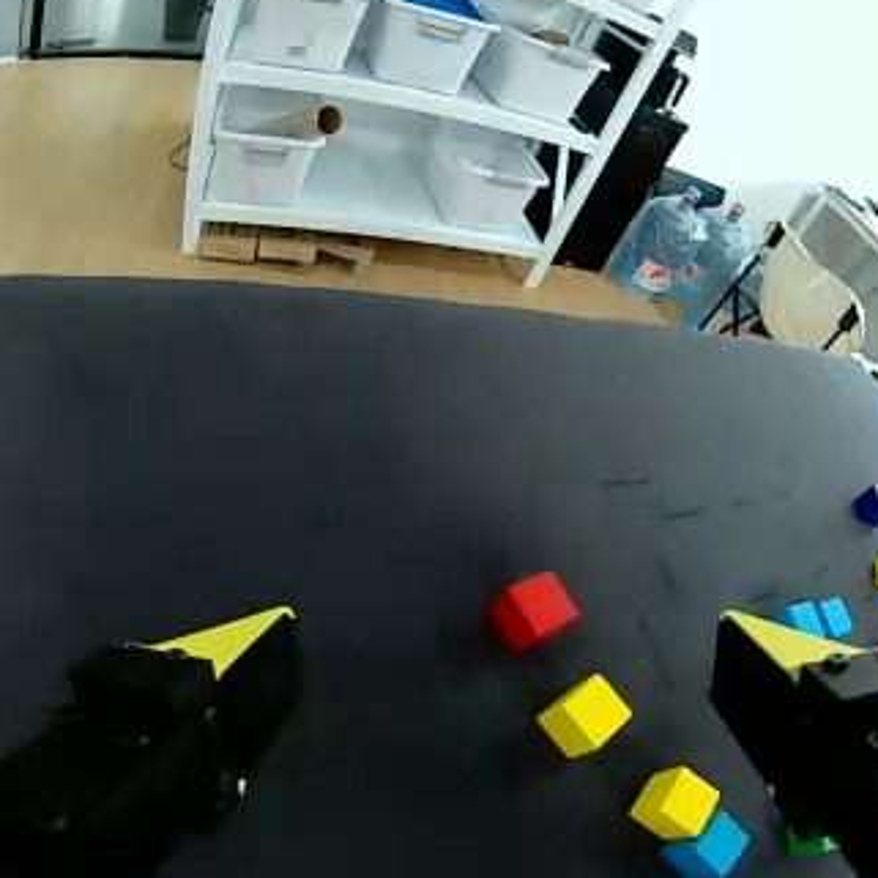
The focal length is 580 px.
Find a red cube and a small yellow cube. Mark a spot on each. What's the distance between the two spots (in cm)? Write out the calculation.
Red cube: pixel (537, 608), depth ≈ 28.1 cm
Small yellow cube: pixel (592, 712), depth ≈ 25.3 cm
Difference across the image ≈ 5.4 cm
Depth difference = 28.1 - 25.3 = 2.8 cm
Distance = √(difference across the image² + depth difference²) = √(5.4² + 2.8²) = 6.1 cm
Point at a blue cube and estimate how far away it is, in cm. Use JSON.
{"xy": [701, 860], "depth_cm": 21.4}
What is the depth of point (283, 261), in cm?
151.5
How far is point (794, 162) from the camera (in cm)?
240.2
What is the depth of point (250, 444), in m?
0.307
